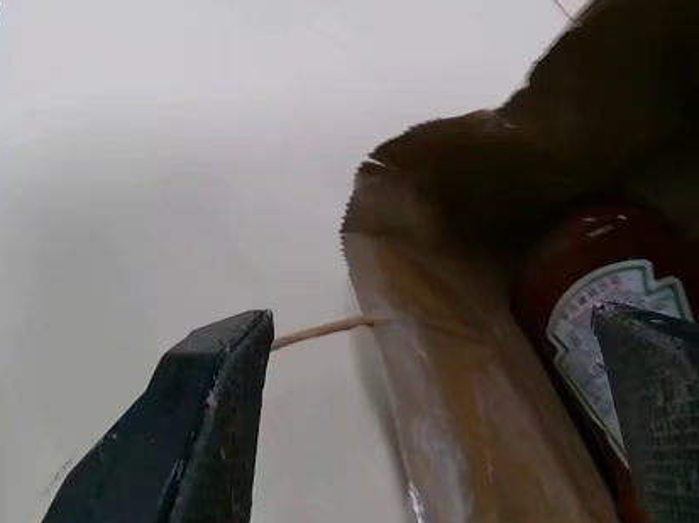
what depth is the surface at <2, 92> at
(in cm) A rough figure will do.
Roughly 33 centimeters.
Determine whether the surface at <256, 422> is positioned farther from the camera than the surface at <698, 489>.
Yep.
Relative to the camera, is the surface at <14, 398> farther off than the surface at <615, 388>?
Yep.
depth of the surface at <650, 503>
(in cm) A rough figure will do.
Roughly 8 centimeters.
